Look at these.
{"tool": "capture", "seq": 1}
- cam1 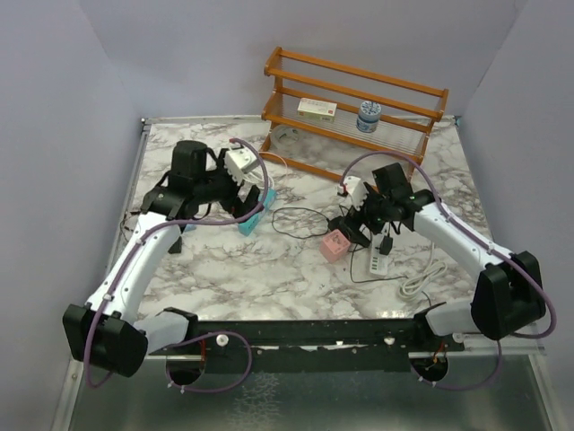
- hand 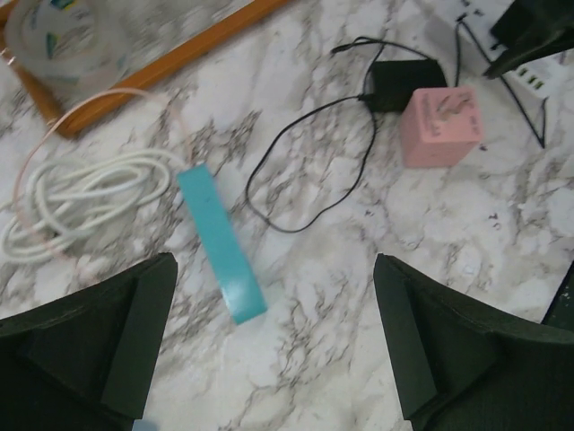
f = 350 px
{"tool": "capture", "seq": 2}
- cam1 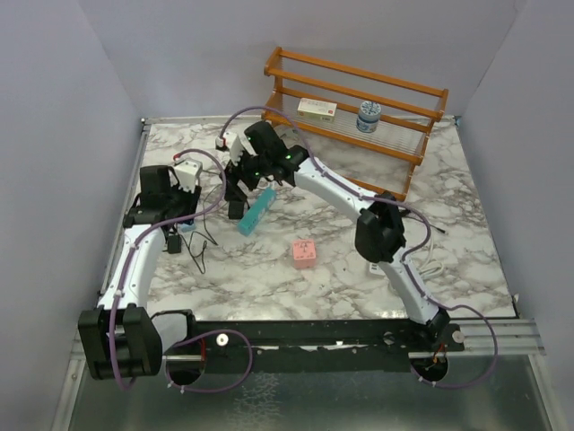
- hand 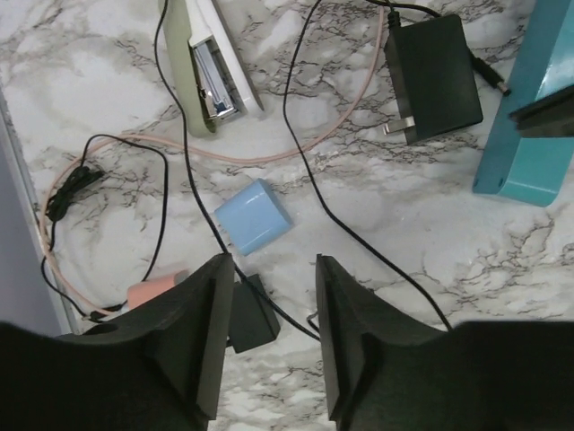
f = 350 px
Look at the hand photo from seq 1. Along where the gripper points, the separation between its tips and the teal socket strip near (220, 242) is 11 centimeters.
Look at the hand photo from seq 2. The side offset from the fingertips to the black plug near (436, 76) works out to 10 centimeters right.
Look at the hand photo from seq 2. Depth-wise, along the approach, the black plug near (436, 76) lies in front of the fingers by 13 centimeters.
